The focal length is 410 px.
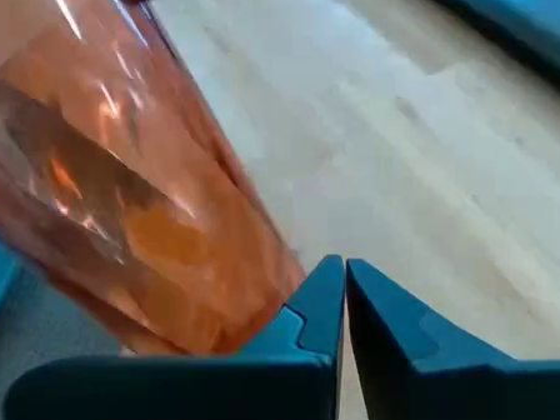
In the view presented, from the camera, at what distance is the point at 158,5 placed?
363 mm

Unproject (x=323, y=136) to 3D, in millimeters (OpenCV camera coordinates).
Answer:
(28, -47, 262)

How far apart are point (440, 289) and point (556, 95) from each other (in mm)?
162

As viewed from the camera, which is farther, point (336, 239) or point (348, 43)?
point (348, 43)

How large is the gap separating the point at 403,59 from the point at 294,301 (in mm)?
262

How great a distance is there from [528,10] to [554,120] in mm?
94

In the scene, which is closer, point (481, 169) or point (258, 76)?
point (481, 169)

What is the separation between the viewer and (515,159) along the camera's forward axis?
234 millimetres

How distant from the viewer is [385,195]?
233 mm

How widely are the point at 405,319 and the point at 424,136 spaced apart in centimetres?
20.6

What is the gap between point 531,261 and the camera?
0.202 metres

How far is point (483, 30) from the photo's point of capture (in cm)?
28.7

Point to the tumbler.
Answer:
(95, 193)

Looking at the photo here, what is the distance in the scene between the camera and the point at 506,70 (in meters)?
0.270

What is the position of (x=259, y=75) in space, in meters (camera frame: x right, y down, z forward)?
(-0.015, -0.099, 0.299)

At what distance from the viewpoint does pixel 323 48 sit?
306 millimetres

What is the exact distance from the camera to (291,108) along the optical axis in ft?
0.912

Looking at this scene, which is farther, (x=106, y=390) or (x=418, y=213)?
(x=418, y=213)
